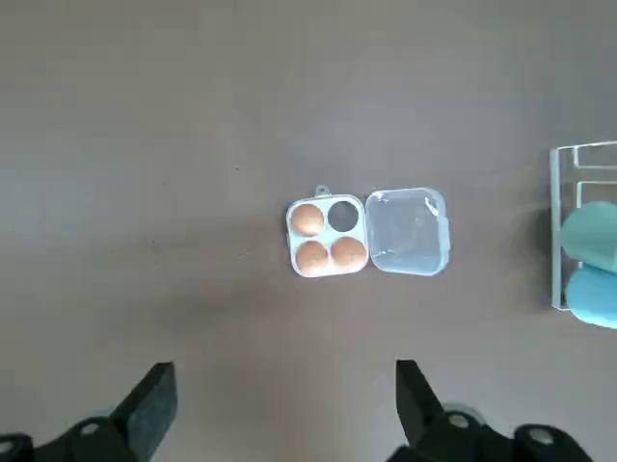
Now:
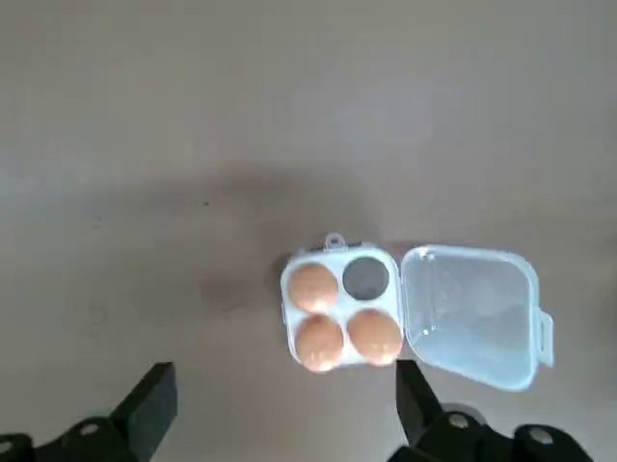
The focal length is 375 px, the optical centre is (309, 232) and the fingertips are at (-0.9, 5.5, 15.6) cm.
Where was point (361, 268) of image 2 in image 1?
[340, 209]
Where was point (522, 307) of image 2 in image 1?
[436, 221]
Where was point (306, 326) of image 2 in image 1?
[303, 247]
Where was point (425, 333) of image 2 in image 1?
[383, 253]
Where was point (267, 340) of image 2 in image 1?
[277, 265]
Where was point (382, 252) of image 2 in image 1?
[354, 198]
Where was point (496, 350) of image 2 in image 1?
[421, 253]
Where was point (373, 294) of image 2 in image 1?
[348, 227]
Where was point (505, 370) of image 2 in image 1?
[426, 264]
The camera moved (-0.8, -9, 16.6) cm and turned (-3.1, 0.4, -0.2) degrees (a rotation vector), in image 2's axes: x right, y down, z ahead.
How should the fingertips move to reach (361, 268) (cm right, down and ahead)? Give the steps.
In image 1: (340, 209)
Lens distortion: small
Corrected for the turn = (340, 209) rotated by (3.1, -0.4, 0.2) degrees = (338, 189)
Parallax in y = 189 - 268 = -79 px
Pixels from centre = 189 - 232 = -43 px
Depth = (focal length · move down - pixels from centre · move ahead) / parallax = (375 · (-9) - (-43) · 16.6) / (-79) = (-3375 - (-713.8)) / (-79) = -2661.2 / (-79) = 33.7 cm
Right of the camera = (x - centre x) · depth / focal length = (361 - 309) · 33.7 / 375 = 4.7 cm
Down from the camera = (y - centre y) · depth / focal length = (268 - 232) · 33.7 / 375 = 3.2 cm
From the fingertips = (right, down, depth) - fingertips = (4.7, 3.2, 33.7) - (-0.9, 5.5, 15.6) = (5.6, -2.3, 18.1) cm
Would closing now pinch that exact spot? no
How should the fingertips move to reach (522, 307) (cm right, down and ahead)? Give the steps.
In image 1: (436, 221)
Lens distortion: small
Corrected for the turn = (436, 221) rotated by (3.1, -0.4, 0.2) degrees = (434, 201)
Parallax in y = 201 - 307 = -106 px
Pixels from centre = 201 - 232 = -31 px
Depth = (focal length · move down - pixels from centre · move ahead) / parallax = (375 · (-9) - (-31) · 16.6) / (-106) = (-3375 - (-514.6)) / (-106) = -2860.4 / (-106) = 27.0 cm
Right of the camera ≈ 15.5 cm
Down from the camera ≈ 5.5 cm
From the fingertips = (right, down, depth) - fingertips = (15.5, 5.5, 27.0) - (-0.9, 5.5, 15.6) = (16.4, 0.0, 11.4) cm
Would closing now pinch that exact spot? no
